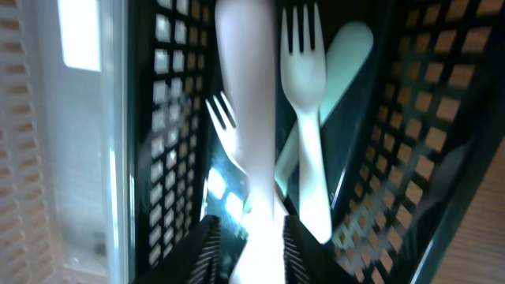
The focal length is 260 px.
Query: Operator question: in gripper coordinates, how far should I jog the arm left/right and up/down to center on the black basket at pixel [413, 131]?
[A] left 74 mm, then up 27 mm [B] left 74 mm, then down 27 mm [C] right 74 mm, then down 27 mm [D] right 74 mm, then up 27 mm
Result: D
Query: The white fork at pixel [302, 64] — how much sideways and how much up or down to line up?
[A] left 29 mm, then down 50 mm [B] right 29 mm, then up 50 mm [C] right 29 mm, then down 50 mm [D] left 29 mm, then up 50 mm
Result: B
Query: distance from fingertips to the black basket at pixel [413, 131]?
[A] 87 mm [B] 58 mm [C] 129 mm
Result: A
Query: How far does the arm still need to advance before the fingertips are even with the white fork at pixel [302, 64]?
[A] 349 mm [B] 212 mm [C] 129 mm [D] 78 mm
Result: D
